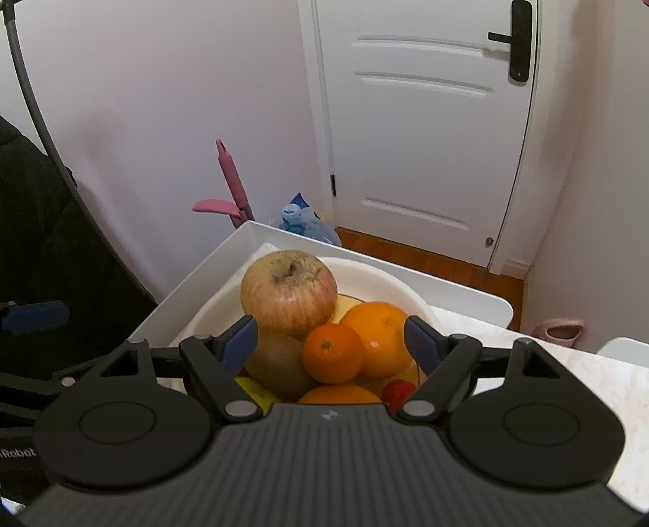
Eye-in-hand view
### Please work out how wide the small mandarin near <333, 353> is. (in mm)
37 mm

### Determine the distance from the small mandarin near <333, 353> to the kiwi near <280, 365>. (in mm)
38 mm

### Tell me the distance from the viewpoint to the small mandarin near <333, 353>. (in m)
0.158 m

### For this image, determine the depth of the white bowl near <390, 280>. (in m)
0.240 m

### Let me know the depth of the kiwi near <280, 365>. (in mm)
173 mm

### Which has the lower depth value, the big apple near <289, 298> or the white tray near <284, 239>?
The big apple

